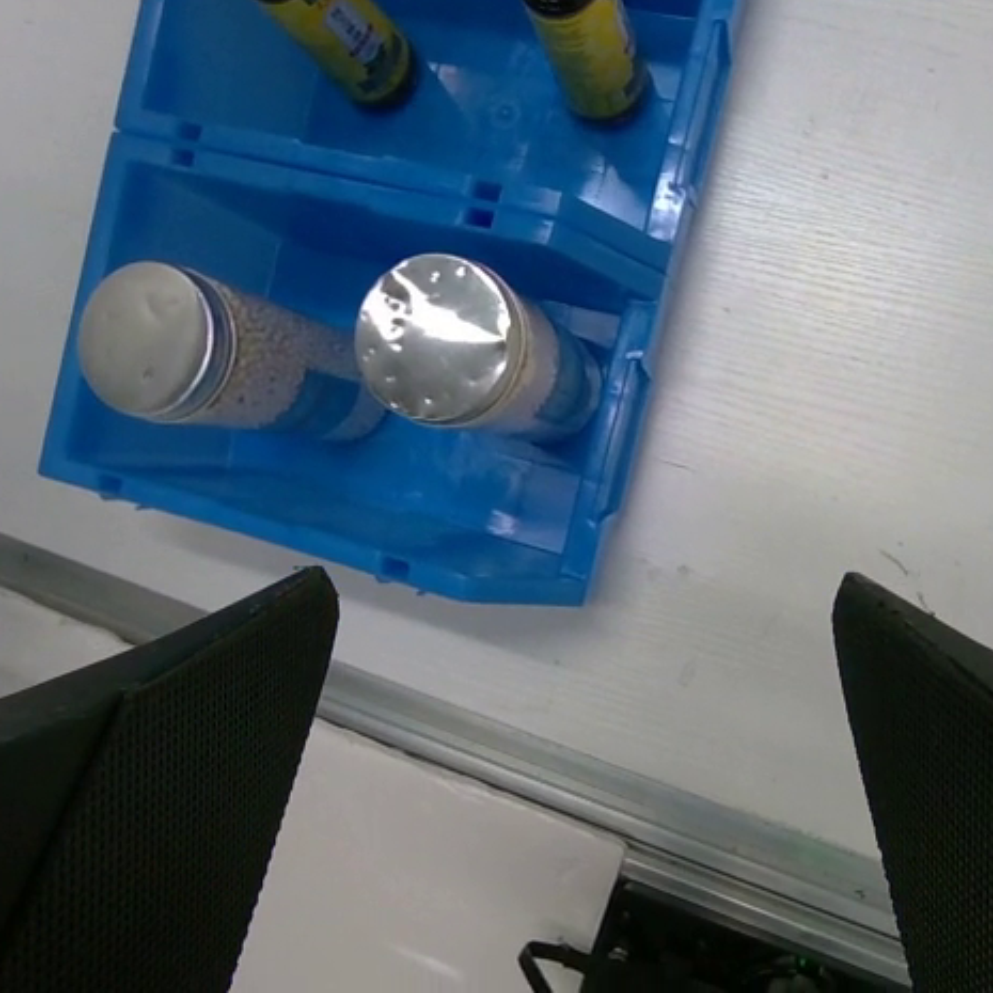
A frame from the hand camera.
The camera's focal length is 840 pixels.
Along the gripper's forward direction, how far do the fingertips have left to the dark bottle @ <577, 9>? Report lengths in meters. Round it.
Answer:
about 0.27m
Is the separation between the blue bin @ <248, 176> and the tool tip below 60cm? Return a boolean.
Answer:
true
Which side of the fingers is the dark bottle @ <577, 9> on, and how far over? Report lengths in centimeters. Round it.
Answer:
left: 1cm
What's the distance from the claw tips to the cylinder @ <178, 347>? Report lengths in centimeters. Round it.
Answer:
about 23cm
